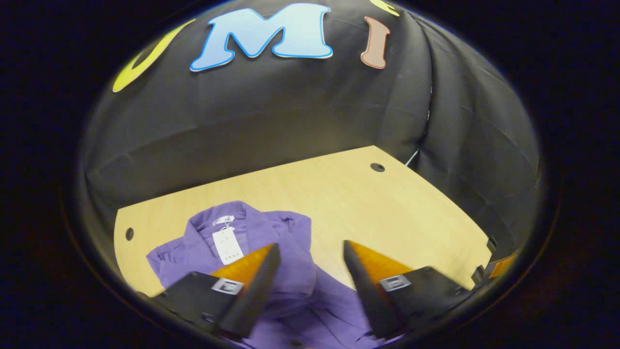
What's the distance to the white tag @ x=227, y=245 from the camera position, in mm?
Around 247 millimeters.
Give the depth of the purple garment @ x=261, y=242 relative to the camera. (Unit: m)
0.252 meters.
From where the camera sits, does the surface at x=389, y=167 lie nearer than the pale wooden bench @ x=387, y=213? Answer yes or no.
No
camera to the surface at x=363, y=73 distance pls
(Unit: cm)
Depth: 39.6 centimeters.
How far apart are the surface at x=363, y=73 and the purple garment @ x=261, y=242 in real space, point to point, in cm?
Around 62.5 centimeters.
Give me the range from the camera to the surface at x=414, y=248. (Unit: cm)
Roughly 25.3 centimeters from the viewpoint.
